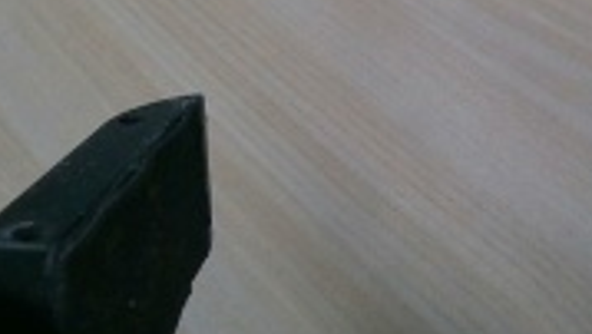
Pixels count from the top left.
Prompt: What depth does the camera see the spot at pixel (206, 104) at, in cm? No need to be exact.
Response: 17 cm.

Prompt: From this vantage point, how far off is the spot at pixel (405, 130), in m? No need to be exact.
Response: 0.15 m.

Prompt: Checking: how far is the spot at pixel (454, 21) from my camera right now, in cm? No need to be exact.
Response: 16 cm.

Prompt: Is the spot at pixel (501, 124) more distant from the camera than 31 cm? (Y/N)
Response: N.

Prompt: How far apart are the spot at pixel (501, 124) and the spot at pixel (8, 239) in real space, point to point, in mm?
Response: 103 mm.

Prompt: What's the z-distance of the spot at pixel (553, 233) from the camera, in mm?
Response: 132 mm.

